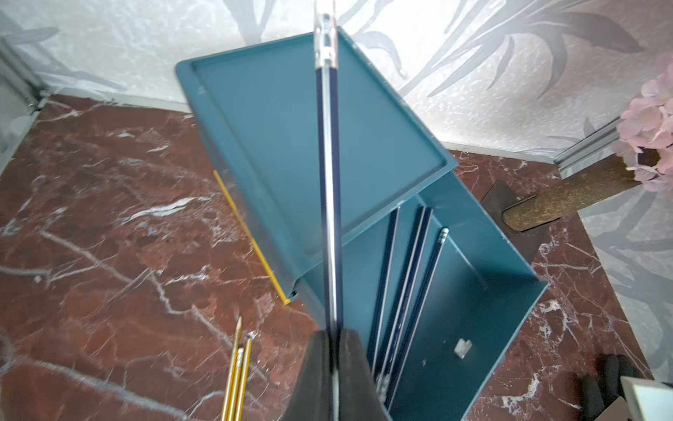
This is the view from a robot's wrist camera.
- How much distance separates the camera from the dark navy pencil seen at x=330, y=183?
- 3.3 inches
- Between the dark navy pencil seen at x=330, y=183 and the drawer seen at x=291, y=127, how far is it?
- 5.5 inches
- depth from camera for the drawer seen at x=291, y=127
- 8.1 inches
- In terms of depth, which comes first from the camera: the spot at x=530, y=304 or the spot at x=196, y=353?
- the spot at x=530, y=304
- Need depth of the spot at x=447, y=100 from the camera.
- 19.5 inches
